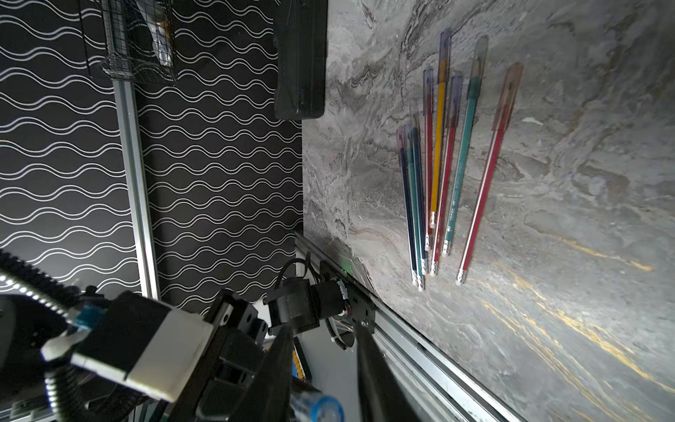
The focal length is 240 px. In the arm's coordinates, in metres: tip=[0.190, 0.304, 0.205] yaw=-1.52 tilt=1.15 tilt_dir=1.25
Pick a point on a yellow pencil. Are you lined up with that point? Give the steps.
Yellow pencil: pixel (446, 36)
Where the gripper would land if lowered vertically: (560, 264)
Offset right in the image ≈ -0.106 m
Offset up in the image ≈ 0.197 m
Image right, in the arm's axes = (cos(yaw), sin(yaw)) = (cos(-1.52), sin(-1.52)) = (0.051, -0.999)
Image up, in the arm's axes = (-sin(yaw), cos(yaw)) = (0.999, 0.051)
Move = offset right × image right + offset up × image up = -0.106 × (0.051, -0.999) + 0.197 × (0.999, 0.051) = (0.191, 0.116) m
Target = tip + move = (0.190, 0.304) + (0.191, 0.116) = (0.381, 0.420) m
Distance to move = √(0.191² + 0.116²) = 0.223 m
Lined up (within 0.02 m)? 0.223 ≥ 0.02, so no
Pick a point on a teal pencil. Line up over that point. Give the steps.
Teal pencil: pixel (481, 46)
Where the gripper would land if lowered vertically: (560, 264)
Offset right in the image ≈ -0.069 m
Offset up in the image ≈ 0.172 m
Image right, in the arm's axes = (cos(yaw), sin(yaw)) = (cos(-1.52), sin(-1.52)) = (0.051, -0.999)
Image up, in the arm's axes = (-sin(yaw), cos(yaw)) = (0.999, 0.051)
Move = offset right × image right + offset up × image up = -0.069 × (0.051, -0.999) + 0.172 × (0.999, 0.051) = (0.168, 0.078) m
Target = tip + move = (0.190, 0.304) + (0.168, 0.078) = (0.358, 0.382) m
Distance to move = √(0.168² + 0.078²) = 0.185 m
Lined up to begin with (within 0.02 m)? 0.185 ≥ 0.02, so no
